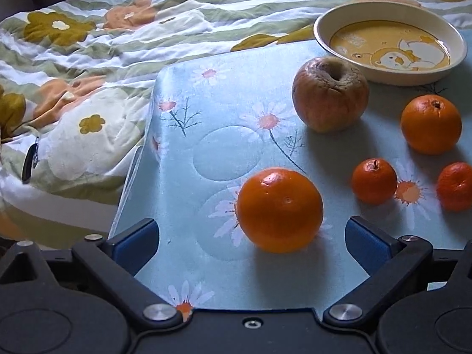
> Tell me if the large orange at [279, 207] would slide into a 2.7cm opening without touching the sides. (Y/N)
N
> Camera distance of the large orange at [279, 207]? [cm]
19.9cm
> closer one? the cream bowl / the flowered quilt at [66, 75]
the cream bowl
